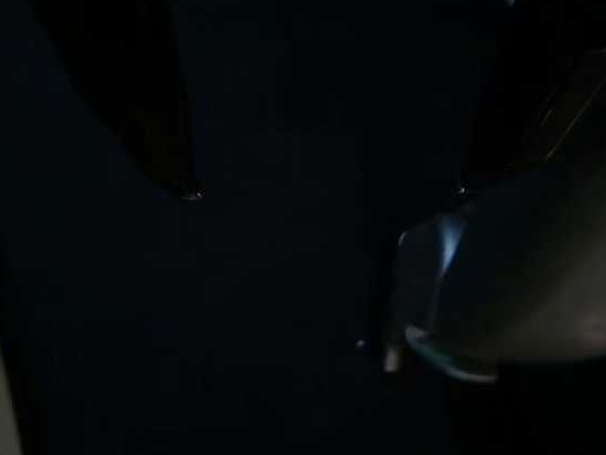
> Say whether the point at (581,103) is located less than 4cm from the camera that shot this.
no
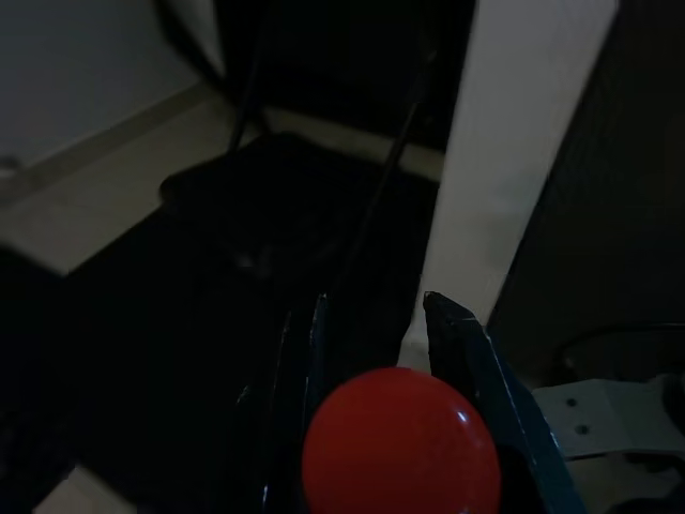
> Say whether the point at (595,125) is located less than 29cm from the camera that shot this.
no
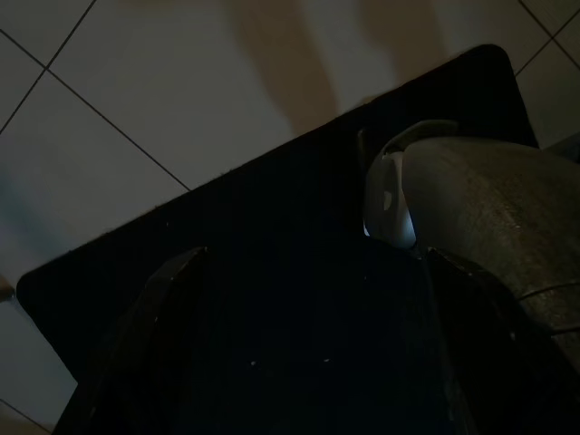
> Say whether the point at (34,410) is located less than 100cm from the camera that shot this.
yes
